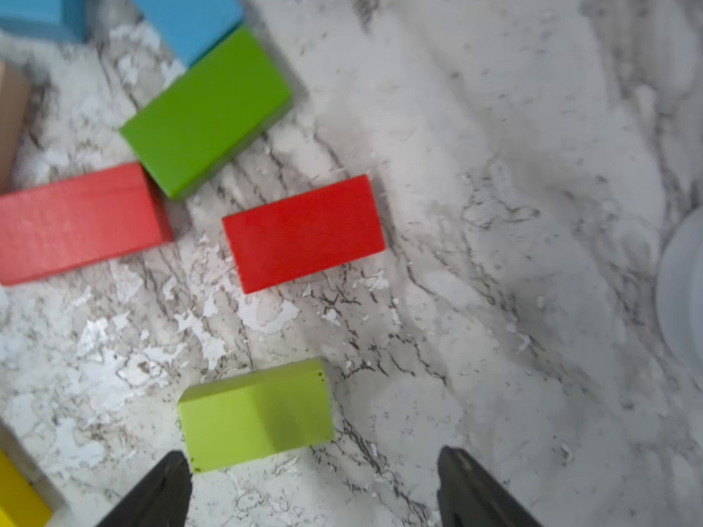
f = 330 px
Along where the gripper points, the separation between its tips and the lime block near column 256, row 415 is 36 millimeters.
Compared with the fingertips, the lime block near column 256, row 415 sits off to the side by 21 millimeters left.
